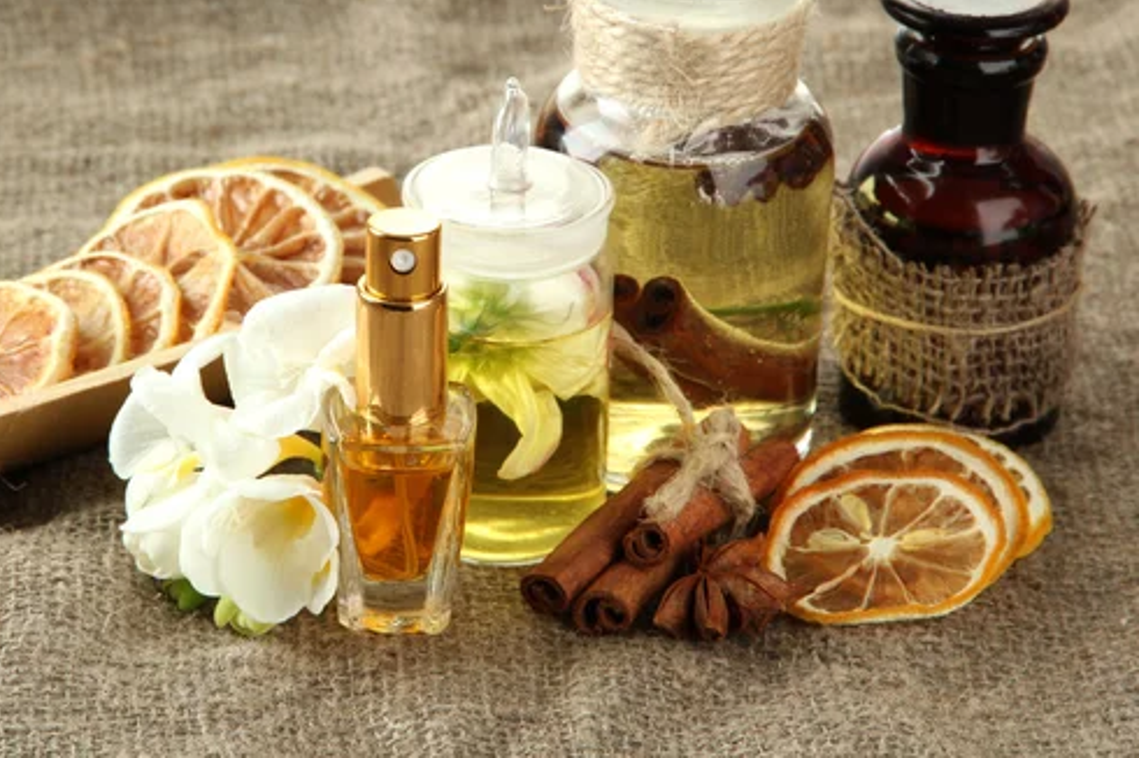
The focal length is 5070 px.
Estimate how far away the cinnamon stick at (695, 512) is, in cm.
108.6
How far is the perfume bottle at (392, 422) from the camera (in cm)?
106.4
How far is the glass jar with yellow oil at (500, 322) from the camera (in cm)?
107.7
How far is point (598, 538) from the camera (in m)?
1.09
